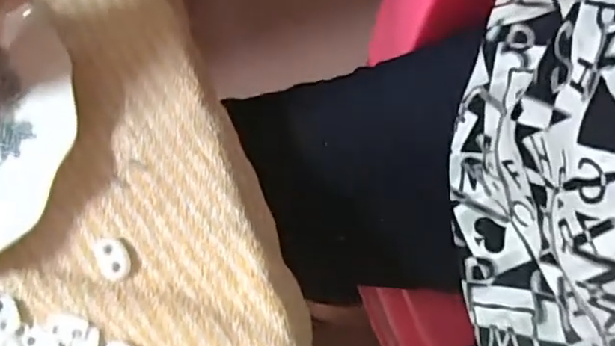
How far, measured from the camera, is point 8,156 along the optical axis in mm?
310

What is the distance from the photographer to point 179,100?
32.8cm

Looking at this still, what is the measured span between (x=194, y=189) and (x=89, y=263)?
67 mm

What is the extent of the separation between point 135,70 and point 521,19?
22.1 cm

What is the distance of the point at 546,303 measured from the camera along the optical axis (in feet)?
1.070

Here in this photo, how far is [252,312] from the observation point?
11.77 inches

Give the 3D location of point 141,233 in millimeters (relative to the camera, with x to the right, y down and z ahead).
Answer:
(-89, 32, 308)

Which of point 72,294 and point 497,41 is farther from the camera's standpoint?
point 497,41

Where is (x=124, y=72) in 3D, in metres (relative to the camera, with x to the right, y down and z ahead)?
(-0.108, -0.059, 0.333)

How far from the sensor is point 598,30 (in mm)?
219

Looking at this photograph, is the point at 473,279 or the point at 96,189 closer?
the point at 96,189

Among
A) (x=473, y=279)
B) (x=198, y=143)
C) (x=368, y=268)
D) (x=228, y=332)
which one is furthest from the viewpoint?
(x=368, y=268)

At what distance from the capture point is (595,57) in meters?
0.219

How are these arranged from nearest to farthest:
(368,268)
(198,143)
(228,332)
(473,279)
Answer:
(228,332), (198,143), (473,279), (368,268)

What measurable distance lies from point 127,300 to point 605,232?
0.212 m

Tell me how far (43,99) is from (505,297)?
27.9cm

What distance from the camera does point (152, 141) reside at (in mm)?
319

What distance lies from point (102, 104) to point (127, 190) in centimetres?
5.4

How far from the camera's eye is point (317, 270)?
45.4 centimetres

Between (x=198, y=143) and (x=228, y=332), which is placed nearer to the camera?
(x=228, y=332)

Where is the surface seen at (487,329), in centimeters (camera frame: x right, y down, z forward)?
(10.0, 8.7, 34.9)

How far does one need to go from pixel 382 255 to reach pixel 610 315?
0.227m

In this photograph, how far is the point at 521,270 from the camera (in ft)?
1.103
